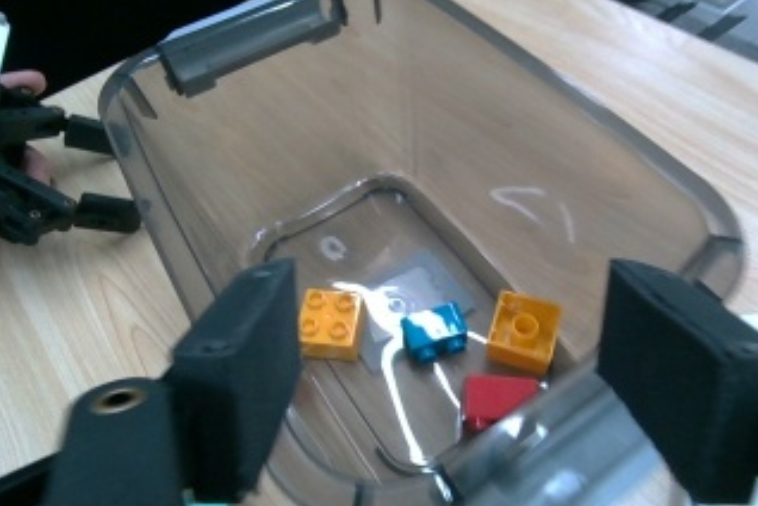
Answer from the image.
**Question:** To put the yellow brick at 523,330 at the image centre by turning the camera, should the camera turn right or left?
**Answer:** Right.

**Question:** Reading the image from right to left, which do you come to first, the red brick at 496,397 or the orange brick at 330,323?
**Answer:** The red brick.

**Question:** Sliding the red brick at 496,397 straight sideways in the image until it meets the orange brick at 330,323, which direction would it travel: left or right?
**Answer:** Left.

